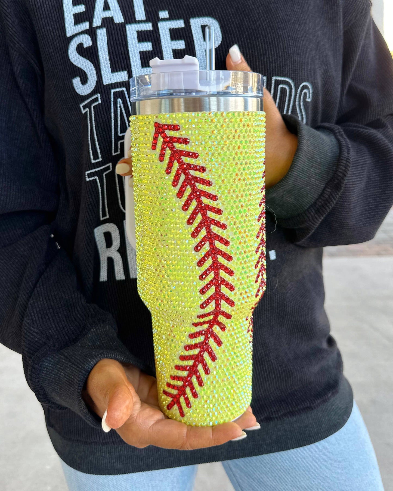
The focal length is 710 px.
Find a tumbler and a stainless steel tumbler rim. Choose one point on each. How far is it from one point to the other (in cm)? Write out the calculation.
Tumbler: at (199, 230), depth: about 52.5 cm
Stainless steel tumbler rim: at (197, 104), depth: about 51.0 cm
Difference across the image: about 9.1 cm
Depth difference = 52.5 - 51.0 = 1.5 cm
Straight-line distance = sqrt(difference across the image^2 + depth difference^2) = sqrt(9.1^2 + 1.5^2) = 9.2 cm
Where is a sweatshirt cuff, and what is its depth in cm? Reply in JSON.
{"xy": [78, 368], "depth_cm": 59.7}
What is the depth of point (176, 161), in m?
0.519
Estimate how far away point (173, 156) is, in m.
0.518
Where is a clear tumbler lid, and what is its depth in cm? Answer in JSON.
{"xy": [192, 81], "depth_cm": 50.7}
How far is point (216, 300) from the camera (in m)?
0.537
